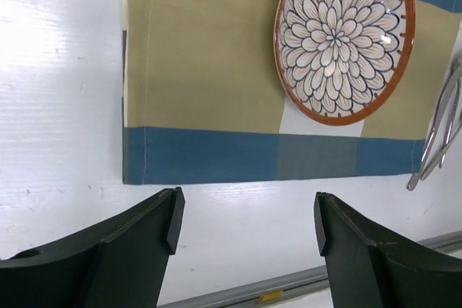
Camera view: the patterned plate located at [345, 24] left or right of the gripper?

right

Forward distance along the gripper's pointing direction, fingertips to the patterned plate in cm?

29.4

